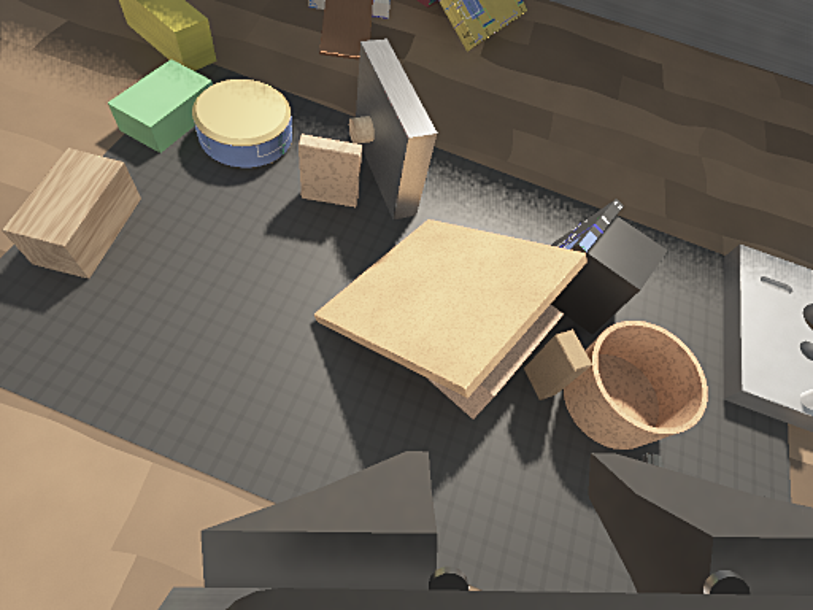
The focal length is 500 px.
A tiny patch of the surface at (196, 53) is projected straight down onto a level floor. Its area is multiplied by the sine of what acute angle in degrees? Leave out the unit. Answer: 0
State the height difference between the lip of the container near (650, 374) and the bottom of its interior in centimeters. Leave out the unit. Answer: 5
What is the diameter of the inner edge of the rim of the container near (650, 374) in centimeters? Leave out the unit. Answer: 8
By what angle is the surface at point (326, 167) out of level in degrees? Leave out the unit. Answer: 90
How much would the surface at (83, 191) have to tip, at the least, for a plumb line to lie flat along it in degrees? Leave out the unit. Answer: 90
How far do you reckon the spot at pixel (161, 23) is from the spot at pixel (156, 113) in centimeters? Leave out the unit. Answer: 11
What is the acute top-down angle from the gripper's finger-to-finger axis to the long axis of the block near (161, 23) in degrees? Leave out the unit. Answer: 42
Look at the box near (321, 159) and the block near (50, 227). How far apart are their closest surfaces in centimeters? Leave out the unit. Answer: 13
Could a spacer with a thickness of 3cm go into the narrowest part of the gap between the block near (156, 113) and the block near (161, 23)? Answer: no
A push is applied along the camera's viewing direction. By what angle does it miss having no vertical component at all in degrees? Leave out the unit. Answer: 60
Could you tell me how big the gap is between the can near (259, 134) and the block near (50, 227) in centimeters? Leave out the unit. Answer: 7
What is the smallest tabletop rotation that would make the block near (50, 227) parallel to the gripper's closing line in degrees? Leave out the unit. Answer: 79
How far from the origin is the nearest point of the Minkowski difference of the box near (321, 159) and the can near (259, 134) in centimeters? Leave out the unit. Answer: 4
